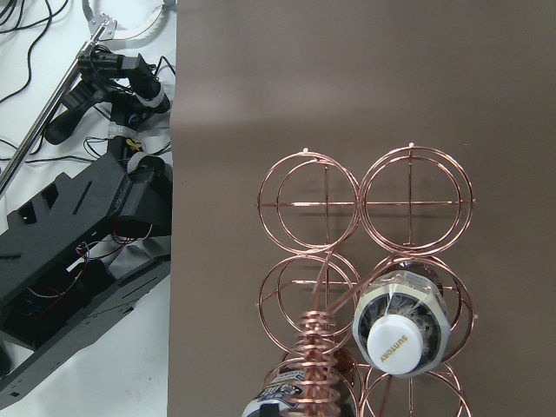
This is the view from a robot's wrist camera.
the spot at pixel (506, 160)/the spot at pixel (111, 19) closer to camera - The spot at pixel (506, 160)
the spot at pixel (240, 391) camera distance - 490 mm
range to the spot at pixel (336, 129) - 465 mm
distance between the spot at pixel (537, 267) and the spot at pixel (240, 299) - 326 mm
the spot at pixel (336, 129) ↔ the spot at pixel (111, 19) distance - 433 mm
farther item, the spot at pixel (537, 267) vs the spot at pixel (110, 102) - The spot at pixel (110, 102)
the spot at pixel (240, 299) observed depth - 491 mm
